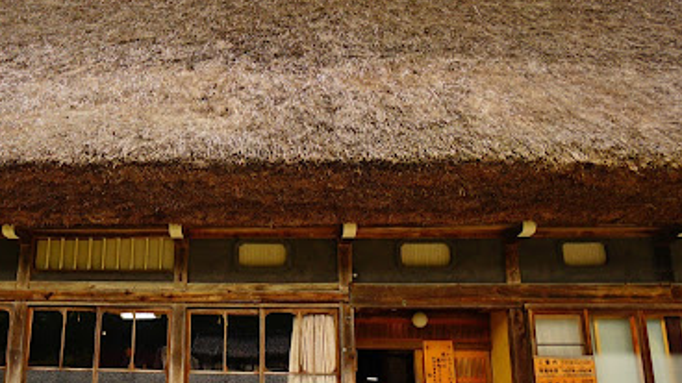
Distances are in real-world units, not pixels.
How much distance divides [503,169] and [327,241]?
1.84 m

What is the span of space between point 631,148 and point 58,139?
4.36 meters

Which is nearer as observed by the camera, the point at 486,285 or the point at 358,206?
the point at 358,206

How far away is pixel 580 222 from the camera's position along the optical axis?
19.6 ft

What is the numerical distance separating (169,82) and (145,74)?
0.32 metres

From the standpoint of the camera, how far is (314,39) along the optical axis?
250 inches

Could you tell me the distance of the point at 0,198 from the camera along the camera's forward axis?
187 inches

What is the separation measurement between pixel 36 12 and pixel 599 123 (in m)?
6.17

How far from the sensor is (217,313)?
18.8ft

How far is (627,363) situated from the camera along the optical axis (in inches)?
236

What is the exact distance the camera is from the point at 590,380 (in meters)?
5.87

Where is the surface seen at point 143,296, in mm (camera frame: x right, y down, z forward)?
(-1896, 1010, 5618)

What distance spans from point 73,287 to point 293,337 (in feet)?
7.17

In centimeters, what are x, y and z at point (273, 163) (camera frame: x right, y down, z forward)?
(-53, -21, 458)

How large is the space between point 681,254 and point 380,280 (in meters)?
2.71

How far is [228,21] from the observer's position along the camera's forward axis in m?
6.75

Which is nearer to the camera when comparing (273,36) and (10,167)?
(10,167)

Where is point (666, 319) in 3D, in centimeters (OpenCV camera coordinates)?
(283, 116, 615)

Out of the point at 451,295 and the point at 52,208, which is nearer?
the point at 52,208

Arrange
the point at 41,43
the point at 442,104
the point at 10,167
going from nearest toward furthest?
the point at 10,167 → the point at 442,104 → the point at 41,43

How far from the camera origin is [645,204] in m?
5.44

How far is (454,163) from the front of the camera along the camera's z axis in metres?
4.76

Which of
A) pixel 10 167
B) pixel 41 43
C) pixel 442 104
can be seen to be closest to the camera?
pixel 10 167
